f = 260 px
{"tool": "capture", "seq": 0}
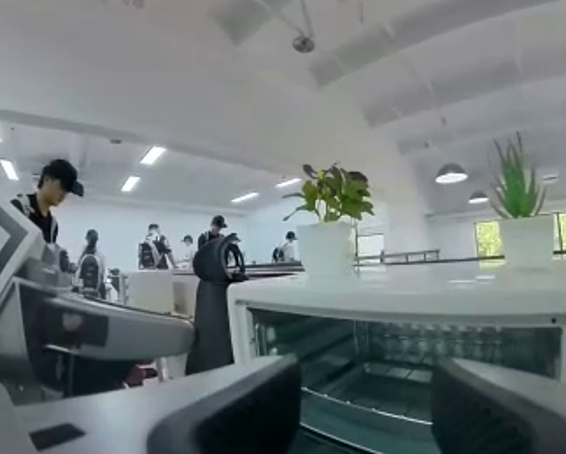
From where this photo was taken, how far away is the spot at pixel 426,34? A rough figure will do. 240 centimeters
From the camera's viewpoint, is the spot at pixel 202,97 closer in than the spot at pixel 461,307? no
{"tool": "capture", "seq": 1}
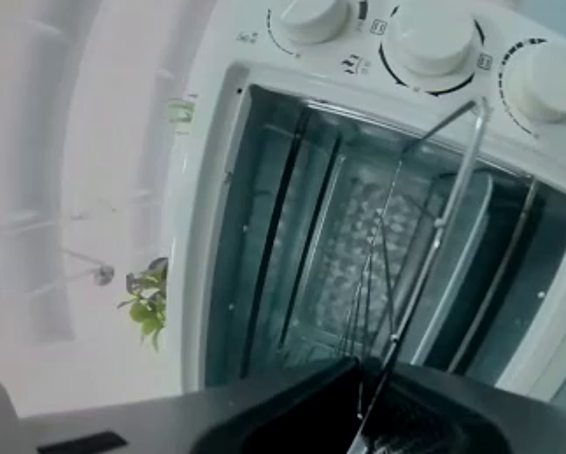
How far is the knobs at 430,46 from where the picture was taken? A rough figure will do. 9 centimeters
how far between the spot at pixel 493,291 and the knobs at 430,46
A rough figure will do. 17 centimeters
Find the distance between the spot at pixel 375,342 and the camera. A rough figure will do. 37 centimeters
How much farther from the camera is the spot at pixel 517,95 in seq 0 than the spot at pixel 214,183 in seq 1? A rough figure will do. 249 centimeters
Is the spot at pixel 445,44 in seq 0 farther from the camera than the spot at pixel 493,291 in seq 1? yes
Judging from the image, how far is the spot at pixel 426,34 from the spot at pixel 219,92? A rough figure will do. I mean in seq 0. 251 centimeters
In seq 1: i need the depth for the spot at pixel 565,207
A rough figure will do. 10 centimeters
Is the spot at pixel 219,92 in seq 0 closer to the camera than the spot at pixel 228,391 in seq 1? no
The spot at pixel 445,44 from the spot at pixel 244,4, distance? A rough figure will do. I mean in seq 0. 243 centimeters
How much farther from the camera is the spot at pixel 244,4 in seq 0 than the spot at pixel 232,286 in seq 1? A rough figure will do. 220 centimeters
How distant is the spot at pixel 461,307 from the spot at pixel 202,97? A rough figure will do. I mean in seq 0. 320 centimeters
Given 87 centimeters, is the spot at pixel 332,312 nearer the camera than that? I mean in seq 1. yes
